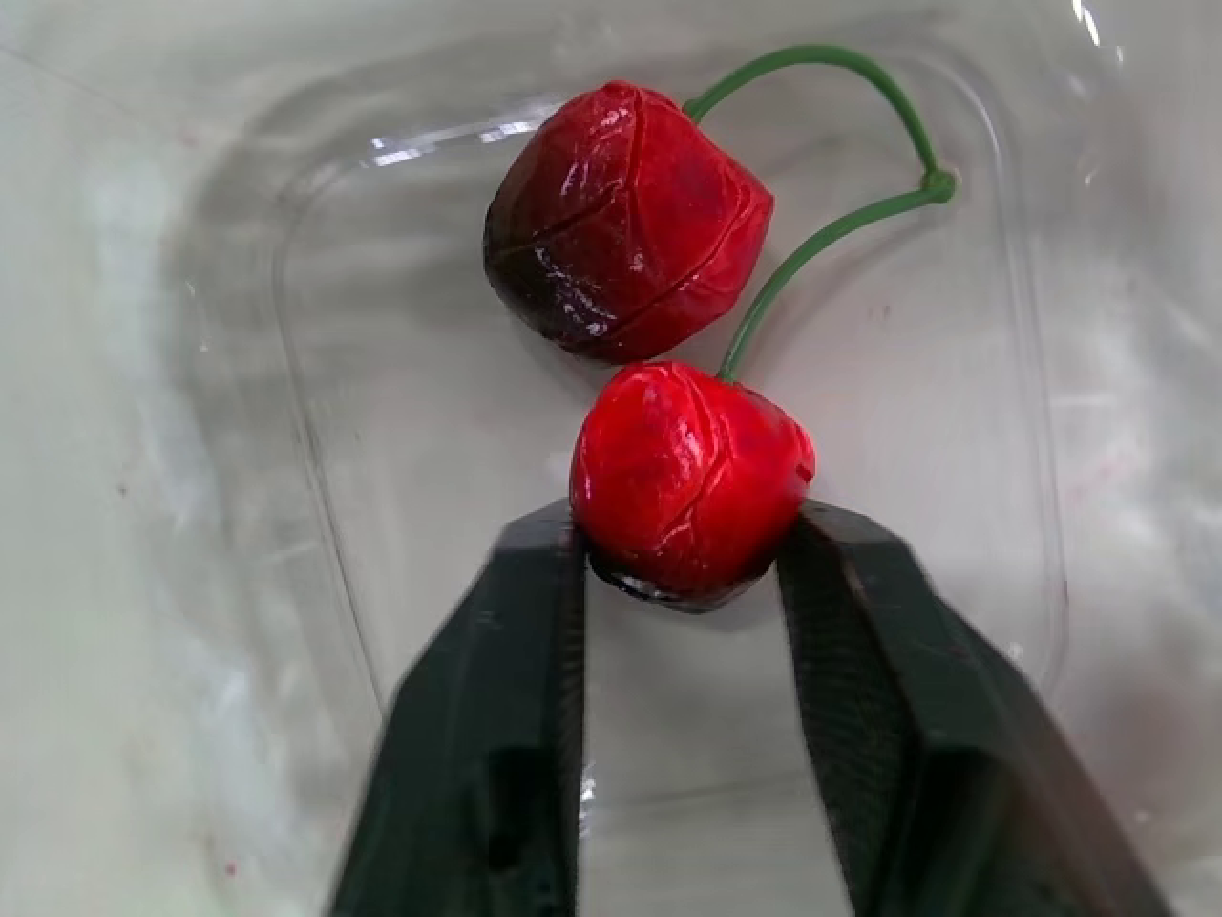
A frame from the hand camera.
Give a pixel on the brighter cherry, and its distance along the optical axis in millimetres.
(694,474), 83 millimeters

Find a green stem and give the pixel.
(827,234)

